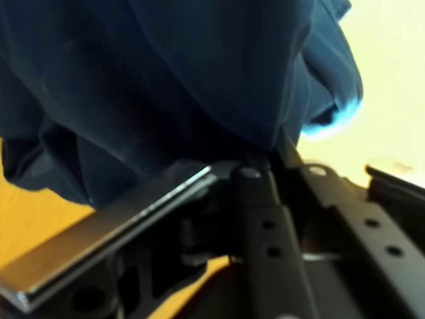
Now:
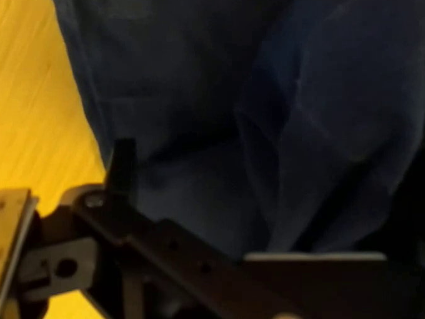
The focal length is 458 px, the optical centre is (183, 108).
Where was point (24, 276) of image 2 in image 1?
on the gripper
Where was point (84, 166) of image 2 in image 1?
out of view
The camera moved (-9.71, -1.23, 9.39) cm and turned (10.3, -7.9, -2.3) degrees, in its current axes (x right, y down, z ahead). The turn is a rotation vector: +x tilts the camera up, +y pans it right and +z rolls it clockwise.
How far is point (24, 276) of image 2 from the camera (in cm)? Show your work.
Match in image 1: it moves with the camera, so can't triangulate
Depth ≈ 10.0 cm
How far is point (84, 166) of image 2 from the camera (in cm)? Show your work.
Match in image 1: out of view, so can't triangulate
Depth ≈ 18.8 cm
